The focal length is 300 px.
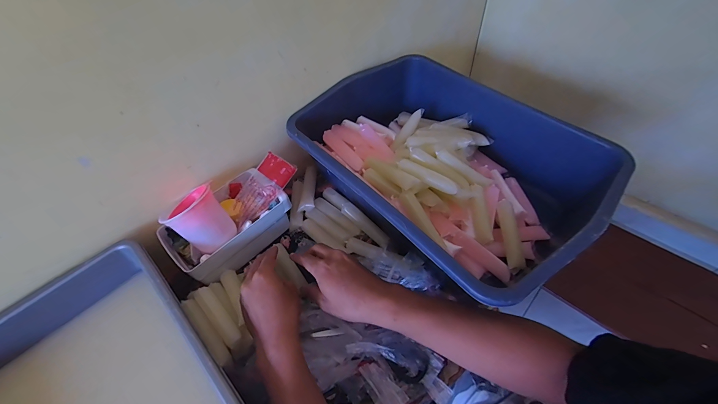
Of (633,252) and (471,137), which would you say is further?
(633,252)

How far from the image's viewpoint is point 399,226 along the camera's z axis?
1.355ft

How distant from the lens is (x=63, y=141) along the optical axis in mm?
354

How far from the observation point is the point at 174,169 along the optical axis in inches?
18.32

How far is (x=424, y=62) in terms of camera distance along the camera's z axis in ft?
2.15

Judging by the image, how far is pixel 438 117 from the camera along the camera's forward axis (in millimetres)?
672

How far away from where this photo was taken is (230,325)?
422 millimetres

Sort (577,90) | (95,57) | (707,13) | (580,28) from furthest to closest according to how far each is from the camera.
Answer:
(577,90) > (580,28) > (707,13) > (95,57)

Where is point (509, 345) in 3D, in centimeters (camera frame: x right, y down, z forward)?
(17.8, 17.0, 35.6)

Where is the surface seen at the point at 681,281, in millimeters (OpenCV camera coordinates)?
(895, 220, 837)

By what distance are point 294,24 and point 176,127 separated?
243mm

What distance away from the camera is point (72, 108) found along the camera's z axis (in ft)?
1.13

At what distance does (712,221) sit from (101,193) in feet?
4.53

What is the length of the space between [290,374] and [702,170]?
1.06 meters

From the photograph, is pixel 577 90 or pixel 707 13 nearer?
pixel 707 13

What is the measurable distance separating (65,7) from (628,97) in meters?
1.01

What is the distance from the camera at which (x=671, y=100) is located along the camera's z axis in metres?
0.65

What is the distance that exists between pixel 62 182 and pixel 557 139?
0.73 meters

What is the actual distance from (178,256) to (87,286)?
0.14 metres

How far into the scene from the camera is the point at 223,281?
489 mm

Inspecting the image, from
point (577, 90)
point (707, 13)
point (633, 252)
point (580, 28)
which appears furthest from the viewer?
point (633, 252)

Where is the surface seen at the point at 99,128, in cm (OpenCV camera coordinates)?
(-32.1, -9.1, 37.4)

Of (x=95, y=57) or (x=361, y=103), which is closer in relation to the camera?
(x=95, y=57)
